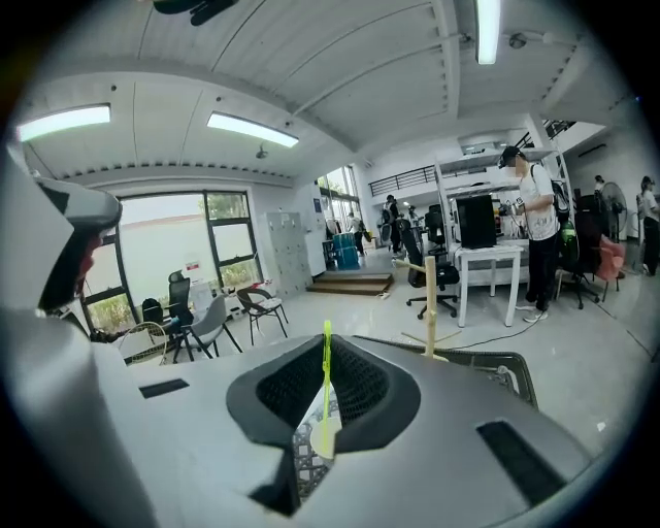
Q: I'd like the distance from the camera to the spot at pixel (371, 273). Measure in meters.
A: 3.036 meters.
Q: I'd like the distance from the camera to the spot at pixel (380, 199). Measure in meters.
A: 6.122 meters.
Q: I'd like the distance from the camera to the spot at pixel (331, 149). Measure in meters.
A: 2.681 meters.
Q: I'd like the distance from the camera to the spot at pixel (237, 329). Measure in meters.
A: 2.061 meters.
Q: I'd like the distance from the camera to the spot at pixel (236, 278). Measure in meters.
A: 2.927 meters.
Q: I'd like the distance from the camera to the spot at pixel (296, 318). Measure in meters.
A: 2.227 meters.
